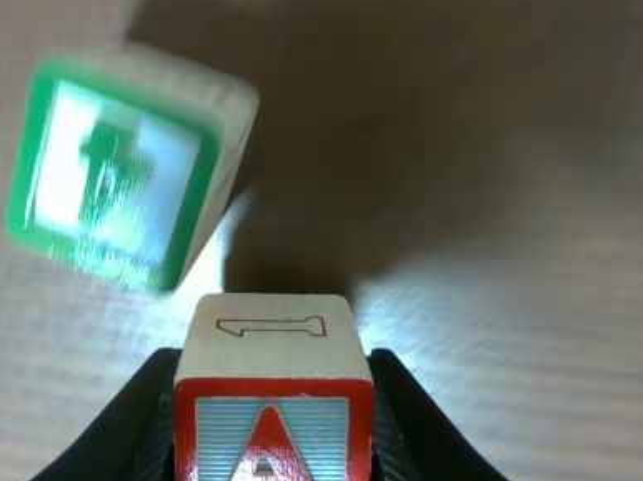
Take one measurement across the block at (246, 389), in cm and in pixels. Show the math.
True size ≈ 2.9 cm
Edge pixels: (175, 389), (372, 389)
Size in pixels = 372 - 175 = 197 px
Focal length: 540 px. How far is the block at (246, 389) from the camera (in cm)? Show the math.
Depth = focal length * true size / size in pixels = 540 * 2.9 / 197 = 7.9 cm
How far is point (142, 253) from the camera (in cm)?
8.3
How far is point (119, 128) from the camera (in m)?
0.08
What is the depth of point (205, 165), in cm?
7.8
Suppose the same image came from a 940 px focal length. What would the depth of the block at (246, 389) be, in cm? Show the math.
Depth = focal length * true size / size in pixels = 940 * 2.9 / 197 = 13.8 cm
